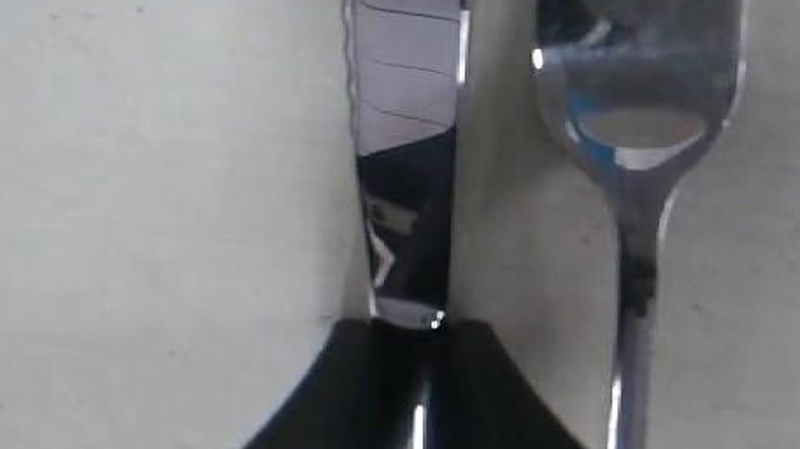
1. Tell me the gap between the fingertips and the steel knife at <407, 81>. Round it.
My estimate: 0.05 m.
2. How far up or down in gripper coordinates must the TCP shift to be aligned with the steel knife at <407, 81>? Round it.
Shift 0.05 m up.
